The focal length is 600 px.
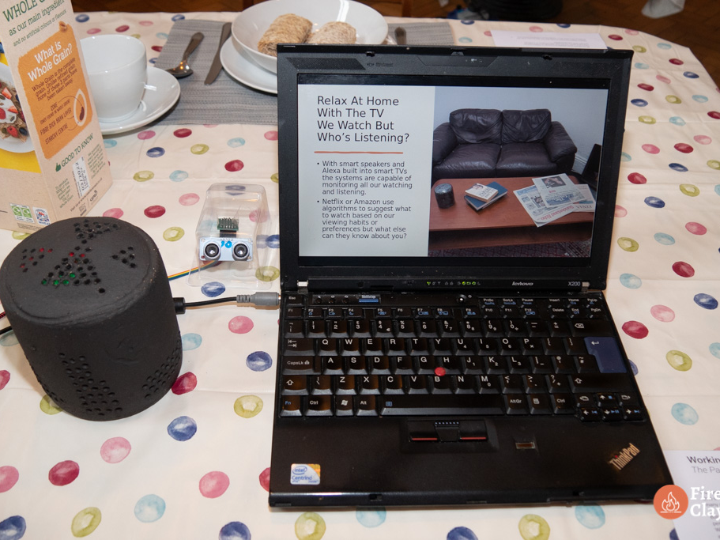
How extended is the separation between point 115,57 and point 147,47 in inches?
8.1

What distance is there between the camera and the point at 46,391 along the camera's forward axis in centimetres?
56

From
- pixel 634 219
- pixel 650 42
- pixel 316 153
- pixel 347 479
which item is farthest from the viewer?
pixel 650 42

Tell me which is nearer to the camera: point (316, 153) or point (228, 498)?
point (228, 498)

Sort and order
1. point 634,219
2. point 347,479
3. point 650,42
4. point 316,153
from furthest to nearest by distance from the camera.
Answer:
point 650,42 → point 634,219 → point 316,153 → point 347,479

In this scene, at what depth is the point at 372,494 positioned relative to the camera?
513 mm

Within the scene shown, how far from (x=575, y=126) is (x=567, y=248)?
0.13m

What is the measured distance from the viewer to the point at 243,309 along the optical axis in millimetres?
697

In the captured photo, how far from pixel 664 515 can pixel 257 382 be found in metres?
0.40

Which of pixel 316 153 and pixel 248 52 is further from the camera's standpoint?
pixel 248 52

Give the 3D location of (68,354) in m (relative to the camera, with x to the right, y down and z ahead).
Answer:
(-0.24, 0.07, 0.50)

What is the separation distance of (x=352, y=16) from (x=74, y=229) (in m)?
0.74

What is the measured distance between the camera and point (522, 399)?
58cm

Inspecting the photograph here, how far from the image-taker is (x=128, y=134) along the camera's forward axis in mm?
939

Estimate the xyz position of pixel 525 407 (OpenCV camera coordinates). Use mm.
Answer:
(158, 131, 575)

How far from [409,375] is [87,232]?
329mm

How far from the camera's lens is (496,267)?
674 mm

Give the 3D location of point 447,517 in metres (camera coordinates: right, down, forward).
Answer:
(0.08, 0.22, 0.52)

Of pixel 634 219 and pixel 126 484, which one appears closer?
pixel 126 484

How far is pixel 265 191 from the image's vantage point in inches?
33.5

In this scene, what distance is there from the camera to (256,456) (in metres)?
0.56

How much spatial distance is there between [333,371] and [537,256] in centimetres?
27

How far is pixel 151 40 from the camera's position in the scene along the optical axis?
3.75ft
